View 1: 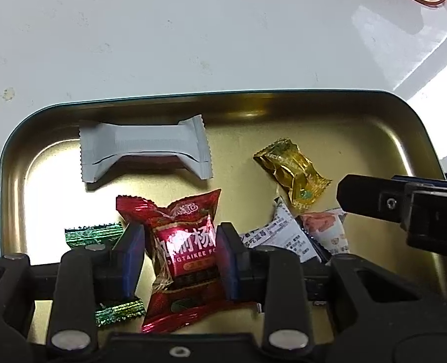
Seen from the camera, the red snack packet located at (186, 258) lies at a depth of 184 millimetres.
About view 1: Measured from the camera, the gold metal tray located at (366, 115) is 295 millimetres away.
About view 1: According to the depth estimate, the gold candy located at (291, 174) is 245 millimetres from the camera.
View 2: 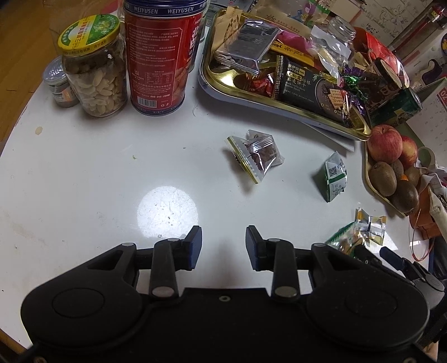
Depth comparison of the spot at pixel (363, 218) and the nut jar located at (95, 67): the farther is the spot at pixel (363, 218).
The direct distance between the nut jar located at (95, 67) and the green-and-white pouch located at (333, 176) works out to 318 millimetres.
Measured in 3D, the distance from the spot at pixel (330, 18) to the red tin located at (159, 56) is 445 millimetres.
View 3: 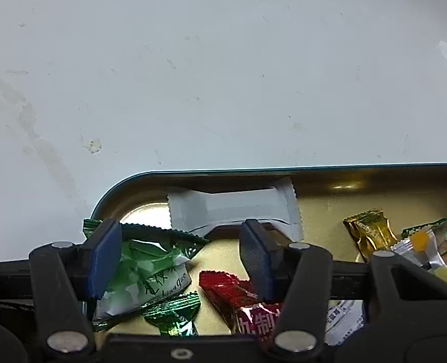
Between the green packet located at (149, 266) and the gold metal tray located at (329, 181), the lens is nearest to the green packet.
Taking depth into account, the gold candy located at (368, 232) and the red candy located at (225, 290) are 106 millimetres apart.
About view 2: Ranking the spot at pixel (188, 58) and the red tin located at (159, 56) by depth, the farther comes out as the spot at pixel (188, 58).
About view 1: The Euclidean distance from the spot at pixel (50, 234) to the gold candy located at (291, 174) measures 160 millimetres.
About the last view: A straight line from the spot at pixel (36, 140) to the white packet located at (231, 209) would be 153 millimetres long.
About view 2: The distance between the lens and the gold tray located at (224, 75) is 228 millimetres.
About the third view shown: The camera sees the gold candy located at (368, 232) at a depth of 247 millimetres.
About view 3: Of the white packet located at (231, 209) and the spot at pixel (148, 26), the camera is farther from the spot at pixel (148, 26).
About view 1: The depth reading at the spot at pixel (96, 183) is 221 millimetres.
